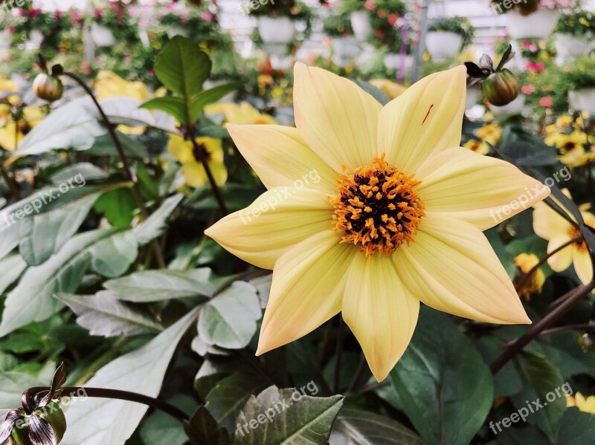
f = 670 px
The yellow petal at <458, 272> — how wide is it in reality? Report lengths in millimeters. 23 millimetres
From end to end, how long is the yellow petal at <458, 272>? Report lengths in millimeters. 38 millimetres
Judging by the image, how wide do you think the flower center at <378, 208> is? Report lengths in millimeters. 27 millimetres
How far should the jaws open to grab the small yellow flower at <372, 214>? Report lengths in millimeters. 97 millimetres
